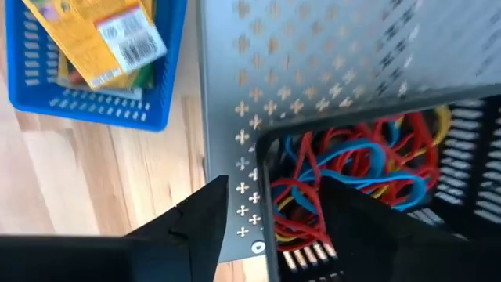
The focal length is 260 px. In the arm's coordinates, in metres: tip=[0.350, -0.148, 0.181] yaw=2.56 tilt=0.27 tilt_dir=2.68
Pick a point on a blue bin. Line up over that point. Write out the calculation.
Blue bin: pixel (37, 96)
Spot straight below the gripper: (252, 155)
Gap right in the picture ≈ -0.148 m
Gap up in the picture ≈ 0.023 m
Picture right, in the arm's axes = (cos(yaw), sin(yaw)) = (cos(2.56), sin(2.56)) = (-0.836, 0.549)
Picture up, in the arm's axes = (-sin(yaw), cos(yaw)) = (-0.549, -0.836)
Move = gap right × picture right + gap up × picture up = -0.148 × (-0.836, 0.549) + 0.023 × (-0.549, -0.836) = (0.111, -0.100) m
Goal = tip + move = (0.350, -0.148) + (0.111, -0.100) = (0.461, -0.248) m
Distance to move = √(0.111² + (-0.100)²) = 0.149 m
Lined up to begin with (within 0.02 m)? 0.149 ≥ 0.02, so no
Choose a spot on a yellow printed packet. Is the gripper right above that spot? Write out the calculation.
Yellow printed packet: pixel (103, 32)
Spot straight below the gripper: (252, 155)
Gap right in the picture ≈ -0.089 m
Gap up in the picture ≈ 0.070 m
Picture right, in the arm's axes = (cos(yaw), sin(yaw)) = (cos(2.56), sin(2.56)) = (-0.836, 0.549)
Picture up, in the arm's axes = (-sin(yaw), cos(yaw)) = (-0.549, -0.836)
Move = gap right × picture right + gap up × picture up = -0.089 × (-0.836, 0.549) + 0.070 × (-0.549, -0.836) = (0.036, -0.107) m
Goal = tip + move = (0.350, -0.148) + (0.036, -0.107) = (0.386, -0.255) m
Distance to move = √(0.036² + (-0.107)²) = 0.113 m
Lined up (within 0.02 m)? 0.113 ≥ 0.02, so no
